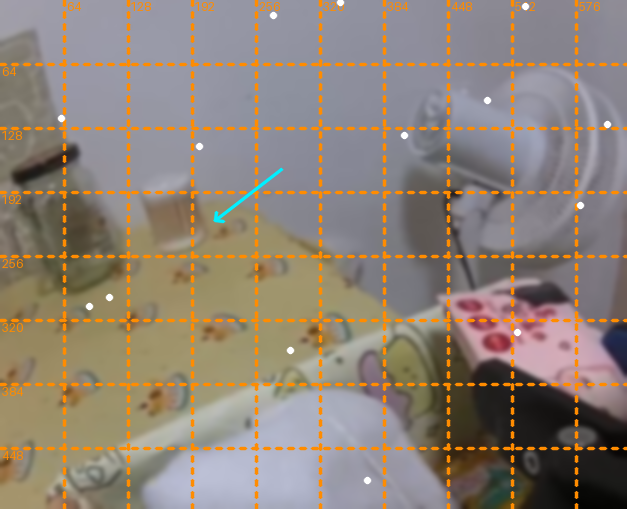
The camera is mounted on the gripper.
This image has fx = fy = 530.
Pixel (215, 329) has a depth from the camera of 0.394 m.
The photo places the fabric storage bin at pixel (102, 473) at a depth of 0.149 m.
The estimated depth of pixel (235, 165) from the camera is 0.680 m.
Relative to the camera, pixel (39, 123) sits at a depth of 0.545 m.
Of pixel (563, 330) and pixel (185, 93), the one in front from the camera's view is pixel (563, 330).
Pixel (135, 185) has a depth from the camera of 0.625 m.
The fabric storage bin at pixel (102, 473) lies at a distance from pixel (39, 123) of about 0.519 m.
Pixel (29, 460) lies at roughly 0.297 m from the camera.
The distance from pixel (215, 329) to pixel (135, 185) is 0.308 m.
